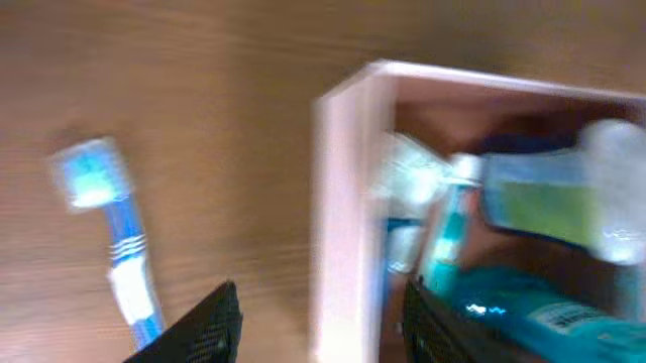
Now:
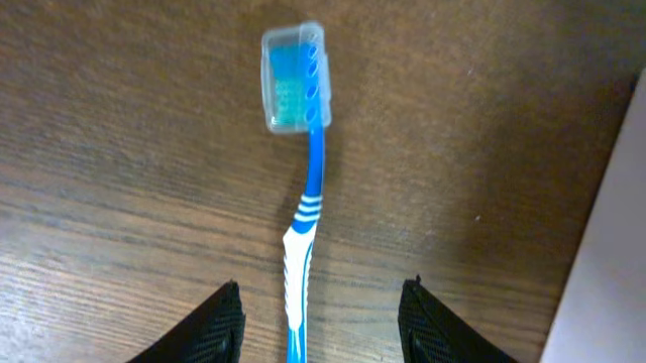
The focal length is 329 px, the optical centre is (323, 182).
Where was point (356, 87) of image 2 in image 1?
[145, 160]
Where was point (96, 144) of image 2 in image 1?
out of view
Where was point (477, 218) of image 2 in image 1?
[253, 216]
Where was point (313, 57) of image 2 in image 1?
[101, 158]
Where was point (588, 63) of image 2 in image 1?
[296, 102]
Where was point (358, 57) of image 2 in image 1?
[141, 142]
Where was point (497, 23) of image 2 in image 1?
[227, 95]
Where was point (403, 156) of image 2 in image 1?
[190, 193]
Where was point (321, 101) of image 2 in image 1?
[117, 180]
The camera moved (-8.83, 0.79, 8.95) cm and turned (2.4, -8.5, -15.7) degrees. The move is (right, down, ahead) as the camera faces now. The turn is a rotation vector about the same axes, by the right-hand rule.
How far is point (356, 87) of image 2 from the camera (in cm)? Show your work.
In image 1: (145, 160)
Lens distortion: small
With the camera's turn undone = (145, 160) rotated by (-2.4, 8.5, 15.7) degrees = (214, 137)
Parallax in x = 214 - 356 = -142 px
Pixels from centre = 214 - 323 = -109 px
Depth = (focal length * move right - pixels from centre * move ahead) / parallax = (329 * (-8.83) - (-109) * 8.95) / (-142) = (-2905.07 - (-975.55)) / (-142) = -1929.52 / (-142) = 13.6 cm
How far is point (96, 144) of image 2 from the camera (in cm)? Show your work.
In image 1: out of view, so can't triangulate
Depth by eye ≈ 12.3 cm
